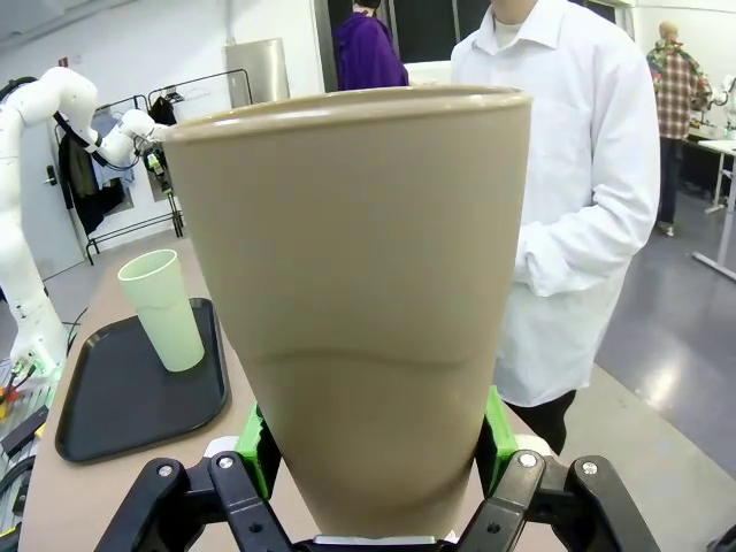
Input: Quick one: the spot at pixel [163, 363] or the spot at pixel [416, 73], which is farther out from the camera?
Output: spot at pixel [416, 73]
Input: How far away does the spot at pixel [595, 152] sit from the point where this was shot (meters)?
Output: 0.526
Input: Distance from the spot at pixel [263, 464] to the spot at pixel [163, 363] (meters)?
Output: 0.536
Input: Which is the closer of the two, the spot at pixel [32, 206] or the spot at pixel [374, 415]?
Output: spot at pixel [374, 415]
